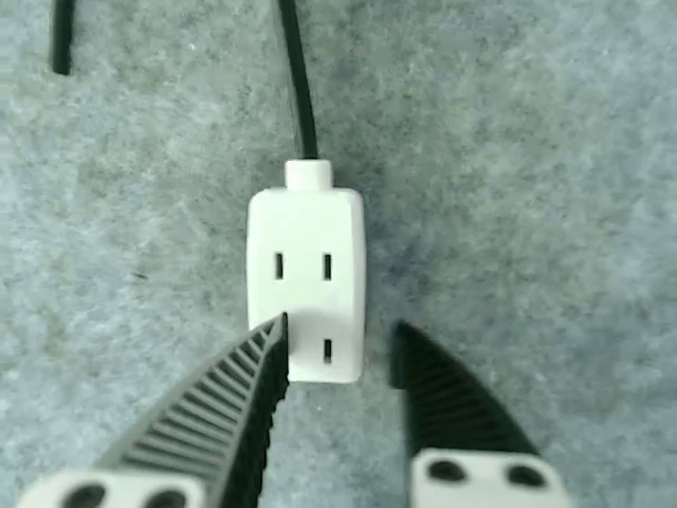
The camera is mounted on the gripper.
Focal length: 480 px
> Estimate the real-world distance between the spot at pixel (533, 135) and the outlet socket seen at (308, 266).
[a] 104 mm
[b] 61 mm
b
> Estimate, in the real 3D scene, the distance from the spot at pixel (431, 122) to the spot at pixel (655, 168).
[a] 29 mm
[b] 54 mm
b
> Give me the depth of the spot at pixel (401, 443).
[a] 50 mm
[b] 207 mm
[c] 129 mm
[d] 80 mm
c
> Does the spot at pixel (358, 304) sit beyond the 50 mm mark from the camera?
[a] Yes
[b] No
a
